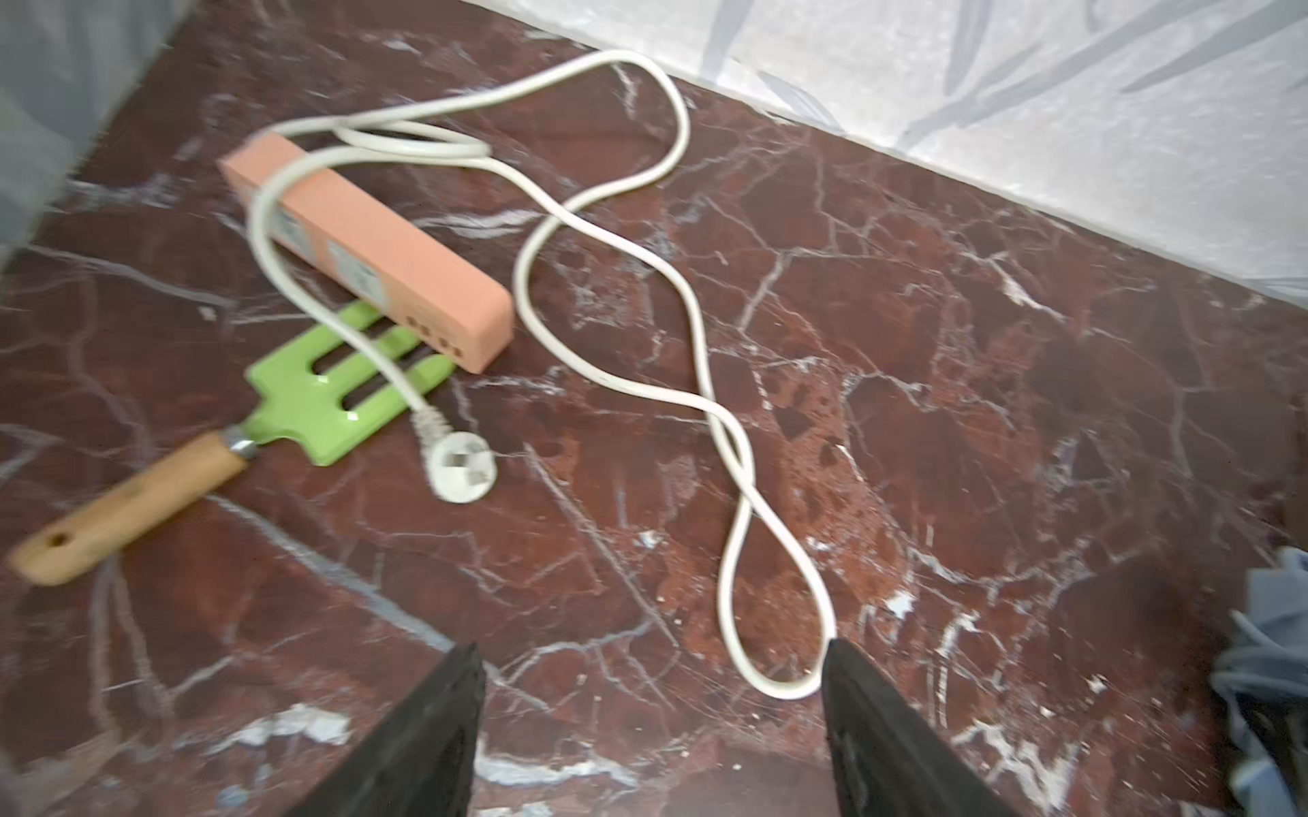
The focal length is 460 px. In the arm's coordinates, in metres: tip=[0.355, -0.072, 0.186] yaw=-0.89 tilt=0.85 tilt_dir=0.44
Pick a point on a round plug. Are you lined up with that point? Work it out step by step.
Round plug: at (459, 468)
Going straight down, the gripper lands at: (572, 615)
Offset right in the picture ≈ -0.063 m
Offset up in the picture ≈ 0.068 m
Picture right, in the arm's axes = (cos(yaw), sin(yaw)) = (cos(-0.89), sin(-0.89)) = (0.629, -0.777)
Picture up, in the arm's axes = (-sin(yaw), cos(yaw)) = (0.777, 0.629)
Move = offset right × picture right + offset up × picture up = -0.063 × (0.629, -0.777) + 0.068 × (0.777, 0.629) = (0.013, 0.092) m
New position = tip + move = (0.355, -0.072) + (0.013, 0.092) = (0.368, 0.020) m
Length of the move = √(0.013² + 0.092²) = 0.093 m
Lined up (within 0.02 m)? 0.093 ≥ 0.02, so no
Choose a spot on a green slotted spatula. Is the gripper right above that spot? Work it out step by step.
Green slotted spatula: at (332, 402)
Going straight down, the gripper lands at: (572, 615)
Offset right in the picture ≈ -0.138 m
Offset up in the picture ≈ 0.105 m
Picture right, in the arm's axes = (cos(yaw), sin(yaw)) = (cos(-0.89), sin(-0.89)) = (0.629, -0.777)
Picture up, in the arm's axes = (-sin(yaw), cos(yaw)) = (0.777, 0.629)
Move = offset right × picture right + offset up × picture up = -0.138 × (0.629, -0.777) + 0.105 × (0.777, 0.629) = (-0.005, 0.173) m
New position = tip + move = (0.355, -0.072) + (-0.005, 0.173) = (0.350, 0.101) m
Length of the move = √((-0.005)² + 0.173²) = 0.173 m
Lined up (within 0.02 m)? 0.173 ≥ 0.02, so no
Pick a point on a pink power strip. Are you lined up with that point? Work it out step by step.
Pink power strip: at (368, 240)
Going straight down, the gripper lands at: (572, 615)
Offset right in the picture ≈ -0.119 m
Offset up in the picture ≈ 0.174 m
Picture right, in the arm's axes = (cos(yaw), sin(yaw)) = (cos(-0.89), sin(-0.89)) = (0.629, -0.777)
Picture up, in the arm's axes = (-sin(yaw), cos(yaw)) = (0.777, 0.629)
Move = offset right × picture right + offset up × picture up = -0.119 × (0.629, -0.777) + 0.174 × (0.777, 0.629) = (0.060, 0.202) m
New position = tip + move = (0.355, -0.072) + (0.060, 0.202) = (0.415, 0.130) m
Length of the move = √(0.060² + 0.202²) = 0.211 m
Lined up (within 0.02 m)? 0.211 ≥ 0.02, so no
